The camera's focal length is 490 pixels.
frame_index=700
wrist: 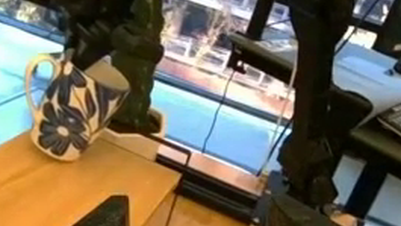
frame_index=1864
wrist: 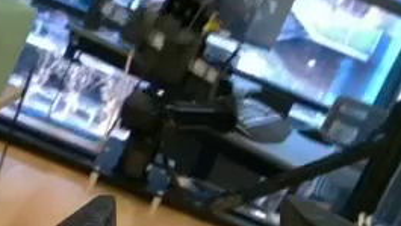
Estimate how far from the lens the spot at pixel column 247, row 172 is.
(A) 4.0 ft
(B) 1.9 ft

(A) 4.0 ft

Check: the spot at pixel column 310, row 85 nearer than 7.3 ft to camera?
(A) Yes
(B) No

(B) No

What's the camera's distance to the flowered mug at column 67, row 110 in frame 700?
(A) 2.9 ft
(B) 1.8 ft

(B) 1.8 ft

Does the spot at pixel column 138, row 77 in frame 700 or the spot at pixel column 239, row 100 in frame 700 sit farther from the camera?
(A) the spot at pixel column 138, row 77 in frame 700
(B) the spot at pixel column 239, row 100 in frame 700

(B) the spot at pixel column 239, row 100 in frame 700

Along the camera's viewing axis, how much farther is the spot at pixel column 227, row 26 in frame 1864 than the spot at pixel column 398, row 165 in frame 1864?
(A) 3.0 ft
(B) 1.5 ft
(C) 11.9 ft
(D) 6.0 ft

(B) 1.5 ft

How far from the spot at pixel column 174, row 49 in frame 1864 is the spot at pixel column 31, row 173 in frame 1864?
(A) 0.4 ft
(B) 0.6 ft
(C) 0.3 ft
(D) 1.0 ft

(D) 1.0 ft

